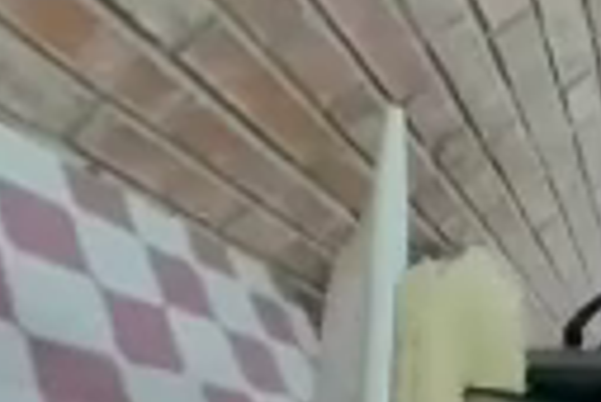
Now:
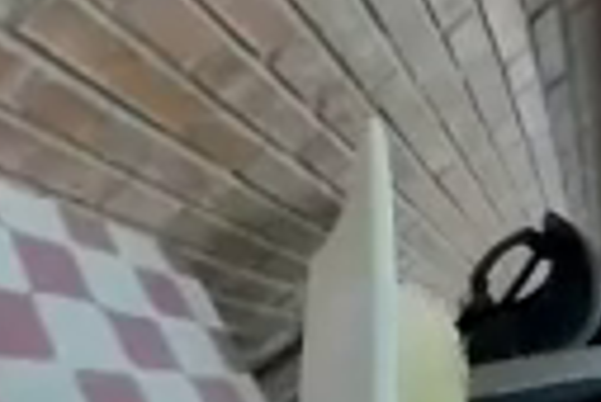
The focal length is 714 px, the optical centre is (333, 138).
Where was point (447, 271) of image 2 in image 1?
[538, 323]
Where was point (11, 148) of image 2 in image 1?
[153, 167]
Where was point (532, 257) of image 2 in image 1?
out of view
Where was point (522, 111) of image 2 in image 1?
out of view
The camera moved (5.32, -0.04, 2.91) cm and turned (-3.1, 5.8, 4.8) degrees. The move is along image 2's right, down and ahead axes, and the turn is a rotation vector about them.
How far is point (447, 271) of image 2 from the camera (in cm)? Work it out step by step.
In image 1: (538, 323)
Lens distortion: too large to triangulate
Depth by eye ≈ 164.6 cm
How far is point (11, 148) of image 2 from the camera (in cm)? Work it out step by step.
In image 1: (153, 167)
Lens distortion: too large to triangulate
Depth by eye ≈ 60.1 cm
